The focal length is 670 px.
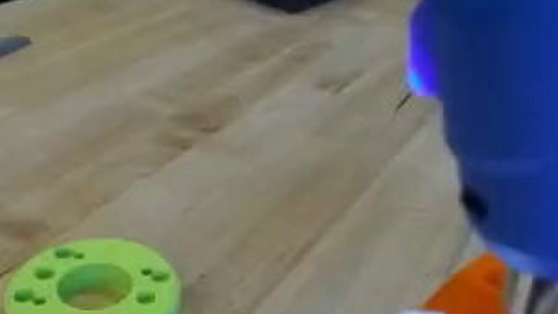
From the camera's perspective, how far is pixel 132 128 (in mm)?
565

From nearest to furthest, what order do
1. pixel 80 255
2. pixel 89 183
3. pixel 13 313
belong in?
pixel 13 313
pixel 80 255
pixel 89 183

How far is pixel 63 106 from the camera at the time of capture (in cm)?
58.4

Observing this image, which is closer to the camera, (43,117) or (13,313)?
(13,313)

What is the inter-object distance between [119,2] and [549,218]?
2.455 ft

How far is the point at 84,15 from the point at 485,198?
2.320 feet

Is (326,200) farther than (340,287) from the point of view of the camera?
Yes

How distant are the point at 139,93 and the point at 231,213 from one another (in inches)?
7.50

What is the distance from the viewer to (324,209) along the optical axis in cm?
49.0

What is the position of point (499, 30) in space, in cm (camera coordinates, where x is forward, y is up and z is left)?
(9.9, 1.9, -3.3)

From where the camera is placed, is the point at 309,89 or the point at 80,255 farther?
the point at 309,89

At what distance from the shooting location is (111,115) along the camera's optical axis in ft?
1.904

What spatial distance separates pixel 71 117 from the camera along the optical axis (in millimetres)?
571

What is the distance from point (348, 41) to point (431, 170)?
27.1 centimetres

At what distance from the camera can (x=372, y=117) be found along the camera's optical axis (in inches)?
24.71

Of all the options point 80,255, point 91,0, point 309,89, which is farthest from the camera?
point 91,0

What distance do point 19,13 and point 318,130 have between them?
348 millimetres

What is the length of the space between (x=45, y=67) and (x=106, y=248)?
0.292 meters

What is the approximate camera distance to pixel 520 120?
0.103m

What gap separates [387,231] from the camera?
1.556 feet

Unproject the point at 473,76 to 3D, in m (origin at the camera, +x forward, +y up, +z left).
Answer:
(0.107, 0.013, -0.031)

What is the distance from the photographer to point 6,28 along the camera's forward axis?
0.707 metres

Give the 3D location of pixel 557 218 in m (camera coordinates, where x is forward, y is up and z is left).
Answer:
(0.109, -0.010, -0.047)
